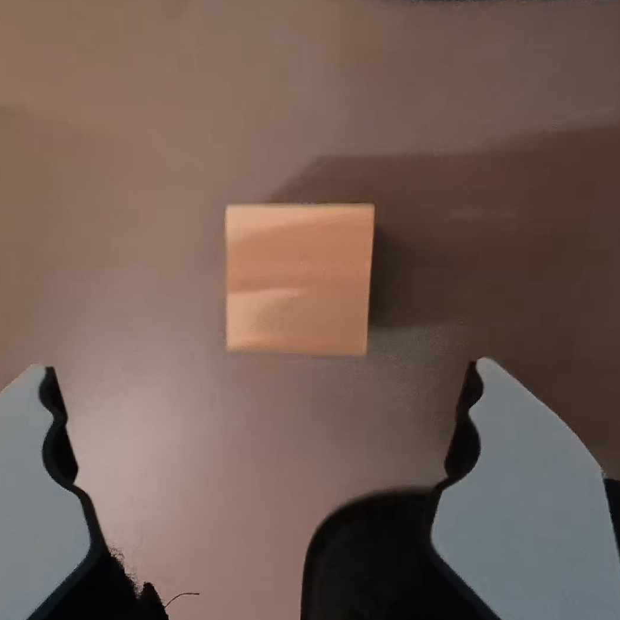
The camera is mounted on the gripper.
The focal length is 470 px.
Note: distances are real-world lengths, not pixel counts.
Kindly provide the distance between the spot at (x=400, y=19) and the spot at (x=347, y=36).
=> 2.1 cm
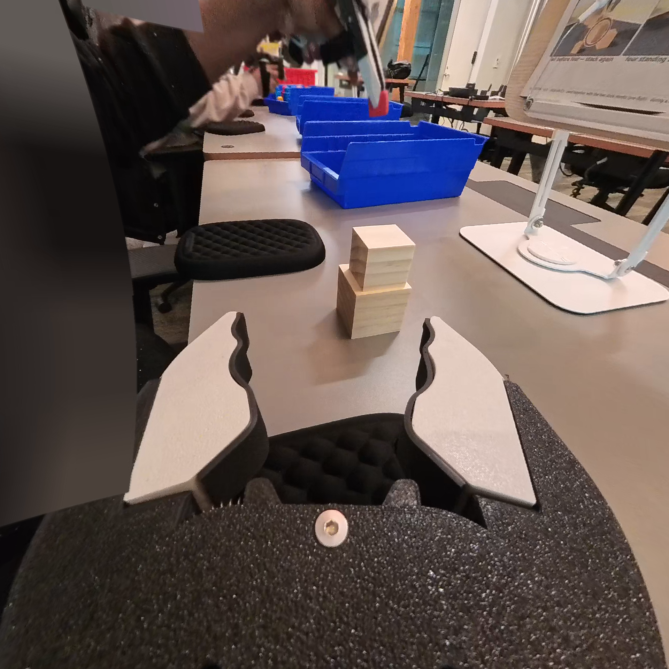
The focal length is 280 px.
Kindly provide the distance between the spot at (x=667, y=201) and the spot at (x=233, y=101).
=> 125.0 cm
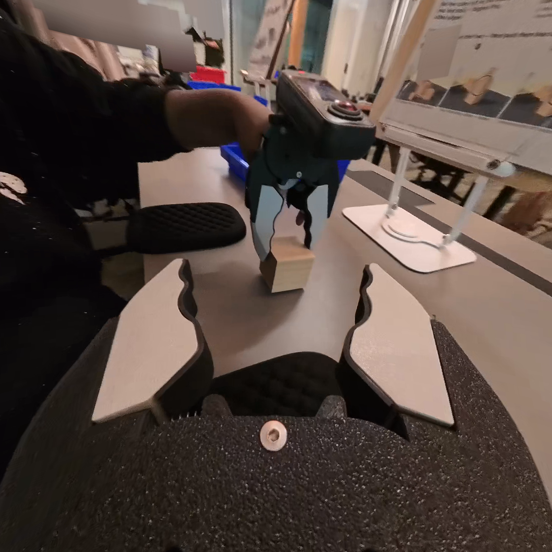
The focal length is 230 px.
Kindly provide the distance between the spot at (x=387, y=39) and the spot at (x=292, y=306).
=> 667.2 cm
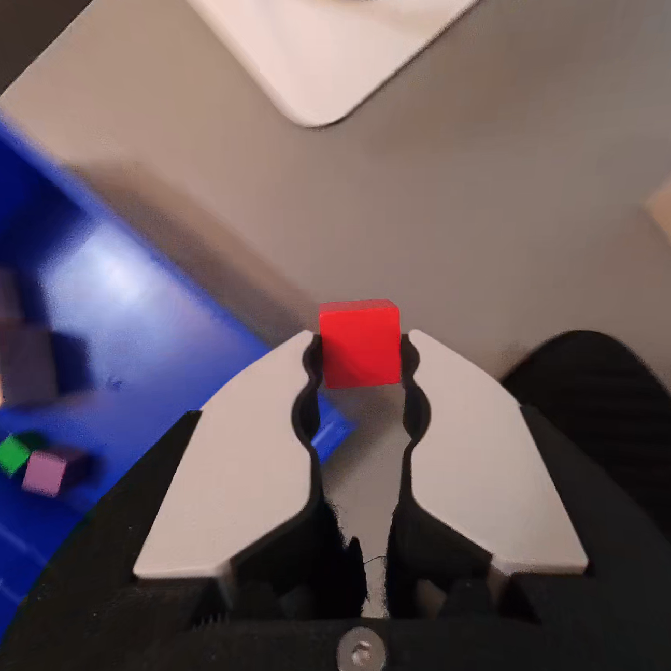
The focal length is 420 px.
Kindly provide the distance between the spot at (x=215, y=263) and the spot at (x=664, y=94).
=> 34.6 cm
